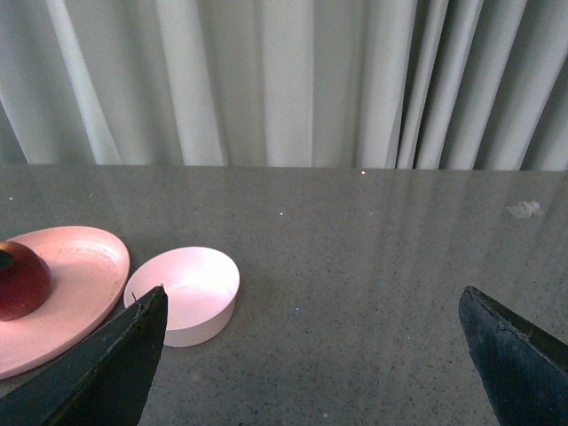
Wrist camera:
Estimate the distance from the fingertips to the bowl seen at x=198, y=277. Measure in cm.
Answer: approximately 36.2 centimeters
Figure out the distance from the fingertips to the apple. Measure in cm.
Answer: approximately 40.7 centimeters
